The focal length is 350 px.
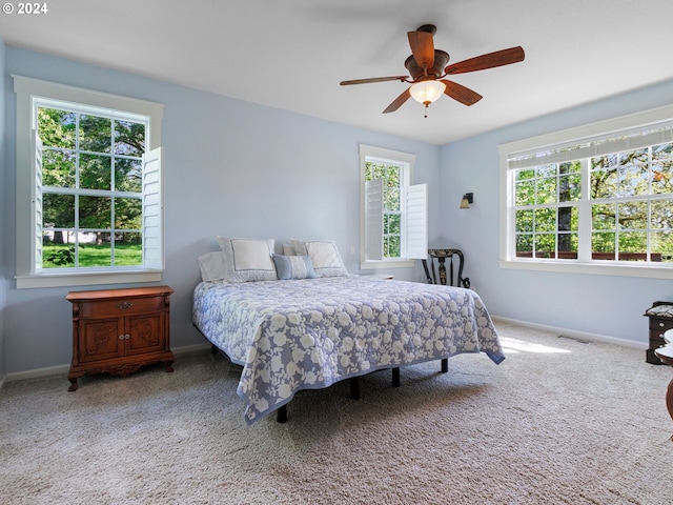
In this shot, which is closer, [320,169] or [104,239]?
[104,239]

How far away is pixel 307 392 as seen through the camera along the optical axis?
2.54 meters

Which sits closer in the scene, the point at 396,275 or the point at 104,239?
the point at 104,239

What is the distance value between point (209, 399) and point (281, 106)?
319 centimetres

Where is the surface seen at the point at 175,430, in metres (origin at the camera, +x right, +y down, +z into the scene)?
(-0.94, 1.04, 2.05)

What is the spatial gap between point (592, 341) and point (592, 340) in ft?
0.14

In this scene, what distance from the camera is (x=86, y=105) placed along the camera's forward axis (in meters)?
3.11

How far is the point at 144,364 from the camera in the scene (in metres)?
2.90

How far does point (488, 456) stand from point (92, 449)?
2.06m

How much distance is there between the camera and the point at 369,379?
9.32 ft

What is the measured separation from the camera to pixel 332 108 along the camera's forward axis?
4.14 meters

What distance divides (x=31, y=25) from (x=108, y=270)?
1.95m

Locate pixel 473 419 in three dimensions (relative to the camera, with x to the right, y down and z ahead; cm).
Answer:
(85, 103, 218)

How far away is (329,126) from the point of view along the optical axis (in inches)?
180

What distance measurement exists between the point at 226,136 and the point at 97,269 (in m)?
1.84

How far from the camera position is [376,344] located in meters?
2.34

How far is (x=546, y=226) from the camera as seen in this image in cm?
455

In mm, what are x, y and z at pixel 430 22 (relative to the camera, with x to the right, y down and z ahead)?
(674, -1645, 2516)

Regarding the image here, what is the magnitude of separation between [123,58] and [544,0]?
3264 mm

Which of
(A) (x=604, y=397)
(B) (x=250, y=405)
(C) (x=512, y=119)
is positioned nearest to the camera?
(B) (x=250, y=405)

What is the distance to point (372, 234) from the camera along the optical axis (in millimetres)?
4680

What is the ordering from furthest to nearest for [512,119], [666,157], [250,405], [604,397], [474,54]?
1. [512,119]
2. [666,157]
3. [474,54]
4. [604,397]
5. [250,405]

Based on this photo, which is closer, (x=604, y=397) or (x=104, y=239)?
(x=604, y=397)
